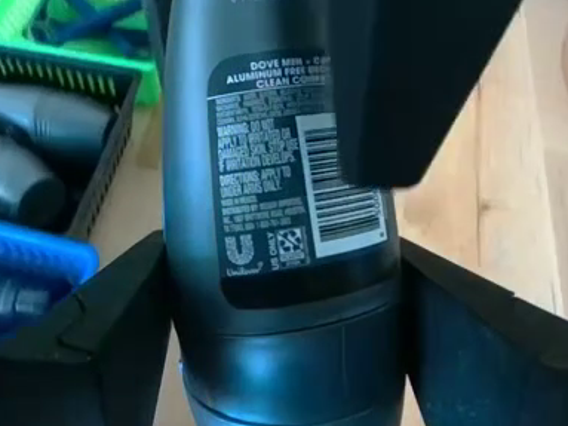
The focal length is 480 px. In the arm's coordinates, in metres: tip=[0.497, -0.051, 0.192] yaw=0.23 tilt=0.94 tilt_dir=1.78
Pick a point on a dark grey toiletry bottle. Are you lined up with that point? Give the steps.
Dark grey toiletry bottle: pixel (282, 152)
Going straight down, the gripper lands at: (278, 255)
Gap right in the image ≈ -0.003 m
Gap up in the image ≈ 0.001 m
Image right, in the arm's axes = (cos(yaw), sin(yaw)) = (cos(0.23), sin(0.23)) = (0.974, 0.228)
Image up, in the arm's axes = (-sin(yaw), cos(yaw)) = (-0.228, 0.974)
Move = gap right · image right + gap up · image up = -0.003 · (0.974, 0.228) + 0.001 · (-0.228, 0.974) = (-0.003, 0.000) m
Target = tip + move = (0.497, -0.051) + (-0.003, 0.000) = (0.494, -0.051) m
Distance to move = √((-0.003)² + 0.000²) = 0.003 m
Lined up (within 0.02 m)? 0.003 < 0.02, so yes
